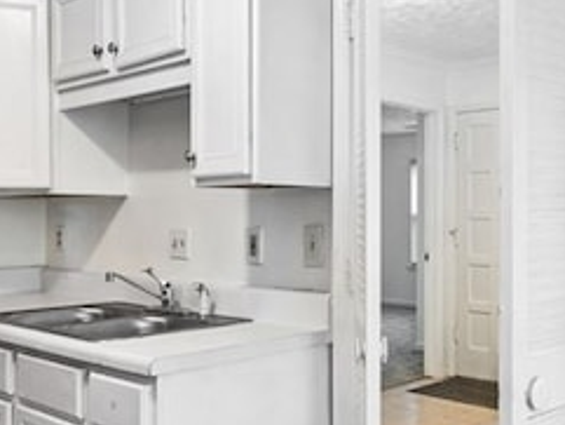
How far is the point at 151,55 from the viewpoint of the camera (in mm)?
2318

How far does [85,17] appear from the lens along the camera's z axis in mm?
2639

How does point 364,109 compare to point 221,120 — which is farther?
point 221,120

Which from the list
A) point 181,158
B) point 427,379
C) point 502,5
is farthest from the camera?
point 427,379

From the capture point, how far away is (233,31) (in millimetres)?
2031

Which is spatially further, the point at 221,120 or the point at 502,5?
the point at 221,120

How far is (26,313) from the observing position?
8.63 feet

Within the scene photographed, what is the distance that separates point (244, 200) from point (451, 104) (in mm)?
3262

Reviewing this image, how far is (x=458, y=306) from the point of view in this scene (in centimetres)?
537

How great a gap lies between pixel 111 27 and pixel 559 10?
162 cm

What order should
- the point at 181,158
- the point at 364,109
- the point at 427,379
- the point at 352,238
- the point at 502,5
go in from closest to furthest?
the point at 502,5 < the point at 364,109 < the point at 352,238 < the point at 181,158 < the point at 427,379

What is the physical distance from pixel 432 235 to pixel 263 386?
144 inches

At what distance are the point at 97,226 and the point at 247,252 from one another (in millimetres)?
992

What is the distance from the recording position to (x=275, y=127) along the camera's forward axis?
6.64ft

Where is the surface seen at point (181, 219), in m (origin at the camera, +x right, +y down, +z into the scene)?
(-0.37, 0.03, 2.72)

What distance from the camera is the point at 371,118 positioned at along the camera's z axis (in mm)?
1638

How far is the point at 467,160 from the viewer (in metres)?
5.28

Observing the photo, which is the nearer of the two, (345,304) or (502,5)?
(502,5)

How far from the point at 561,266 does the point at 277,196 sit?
1160 mm

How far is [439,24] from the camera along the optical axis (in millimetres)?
4241

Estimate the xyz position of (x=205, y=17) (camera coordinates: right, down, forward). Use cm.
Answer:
(-22, -57, 212)

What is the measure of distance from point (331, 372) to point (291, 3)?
1.10 m

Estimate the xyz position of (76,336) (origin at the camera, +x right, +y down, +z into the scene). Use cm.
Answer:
(-60, 37, 217)
